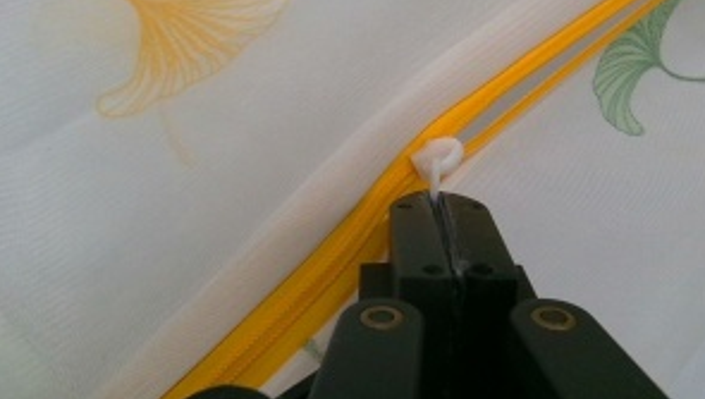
The spot at pixel (507, 264) and the spot at pixel (266, 13): which one is nearer to the camera?
=> The spot at pixel (507, 264).
Give me the depth of the spot at pixel (185, 366). A rough figure will do.
=> 10 cm.
Distance of the spot at pixel (149, 285) from the lens? A rough figure will do.
=> 12 cm.
Please estimate how far the spot at pixel (149, 285) lies from the spot at pixel (414, 127). A rough figure will do.
=> 7 cm.
the camera and the spot at pixel (158, 80) less than 7 cm apart? (Y/N)
=> N.
Between the spot at pixel (507, 264) and the spot at pixel (37, 230), what's the distance? A rough figure will do.
=> 10 cm.
How far off is the spot at pixel (37, 230) from whoever took this picture? A rough figure will do.
=> 12 cm.
How far back from the lens is the spot at pixel (414, 127)? A rough figure will do.
=> 13 cm.
